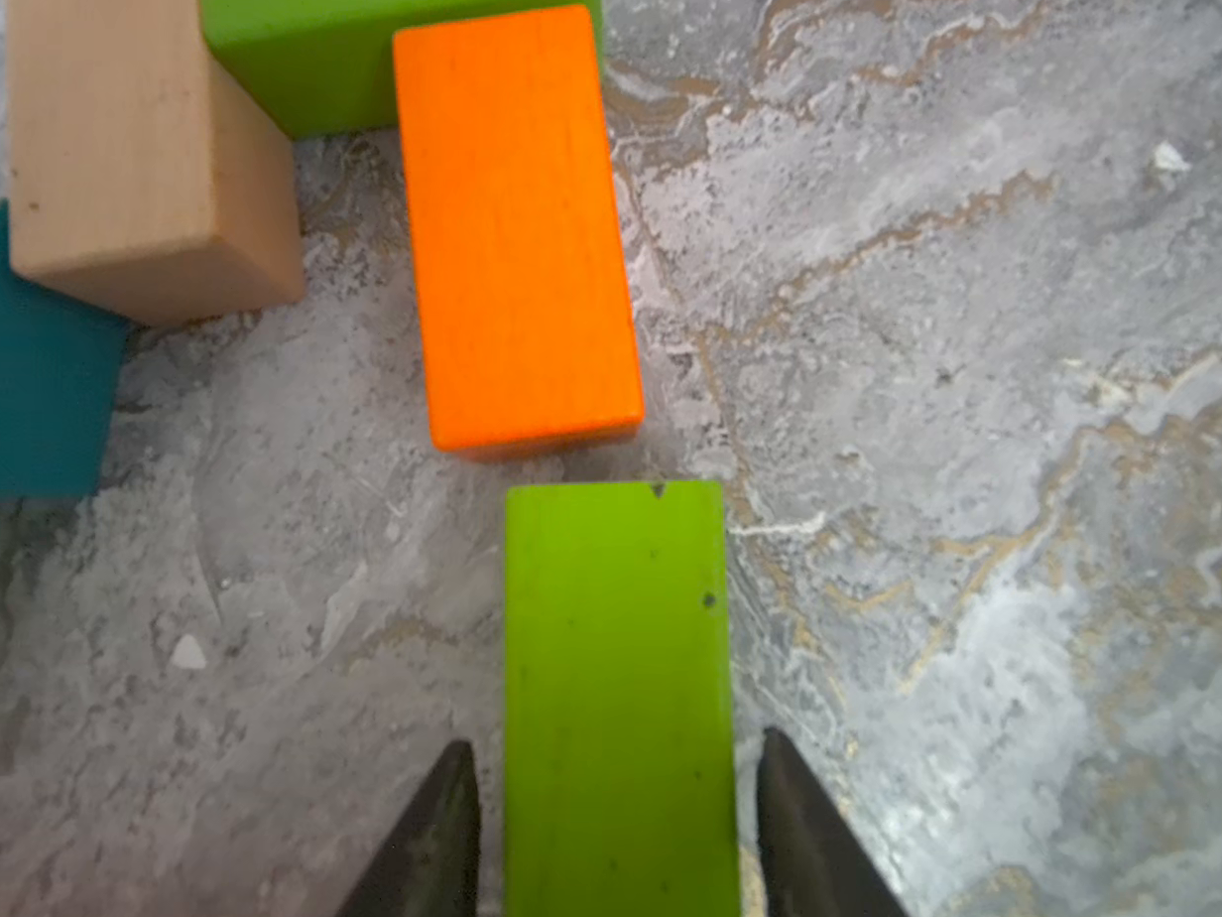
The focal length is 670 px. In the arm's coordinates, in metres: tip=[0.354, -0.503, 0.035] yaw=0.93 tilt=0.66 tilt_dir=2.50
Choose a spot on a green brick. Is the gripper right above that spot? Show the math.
Green brick: pixel (615, 681)
Spot straight below the gripper: (617, 761)
Gap right in the picture ≈ 0.000 m
Gap up in the picture ≈ 0.012 m
Picture right, in the arm's axes = (cos(yaw), sin(yaw)) = (cos(0.93), sin(0.93)) = (0.598, 0.802)
Picture up, in the arm's axes = (-sin(yaw), cos(yaw)) = (-0.802, 0.598)
Move = gap right * picture right + gap up * picture up = 0.000 * (0.598, 0.802) + 0.012 * (-0.802, 0.598) = (-0.010, 0.007) m
Goal = tip + move = (0.354, -0.503) + (-0.010, 0.007) = (0.344, -0.496) m
Length of the move = sqrt((-0.010)^2 + 0.007^2) = 0.012 m
Lined up (within 0.02 m)? 0.012 < 0.02, so yes
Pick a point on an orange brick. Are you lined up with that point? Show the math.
Orange brick: pixel (516, 229)
Spot straight below the gripper: (617, 761)
Gap right in the picture ≈ -0.014 m
Gap up in the picture ≈ 0.069 m
Picture right, in the arm's axes = (cos(yaw), sin(yaw)) = (cos(0.93), sin(0.93)) = (0.598, 0.802)
Picture up, in the arm's axes = (-sin(yaw), cos(yaw)) = (-0.802, 0.598)
Move = gap right * picture right + gap up * picture up = -0.014 * (0.598, 0.802) + 0.069 * (-0.802, 0.598) = (-0.064, 0.030) m
Goal = tip + move = (0.354, -0.503) + (-0.064, 0.030) = (0.290, -0.473) m
Length of the move = sqrt((-0.064)^2 + 0.030^2) = 0.071 m
Lined up (within 0.02 m)? 0.071 >= 0.02, so no
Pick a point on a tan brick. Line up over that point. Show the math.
Tan brick: pixel (114, 83)
Spot straight below the gripper: (617, 761)
Gap right in the picture ≈ -0.073 m
Gap up in the picture ≈ 0.089 m
Picture right, in the arm's axes = (cos(yaw), sin(yaw)) = (cos(0.93), sin(0.93)) = (0.598, 0.802)
Picture up, in the arm's axes = (-sin(yaw), cos(yaw)) = (-0.802, 0.598)
Move = gap right * picture right + gap up * picture up = -0.073 * (0.598, 0.802) + 0.089 * (-0.802, 0.598) = (-0.115, -0.005) m
Goal = tip + move = (0.354, -0.503) + (-0.115, -0.005) = (0.239, -0.508) m
Length of the move = sqrt((-0.115)^2 + (-0.005)^2) = 0.115 m
Lined up before moving (within 0.02 m)? 0.115 >= 0.02, so no
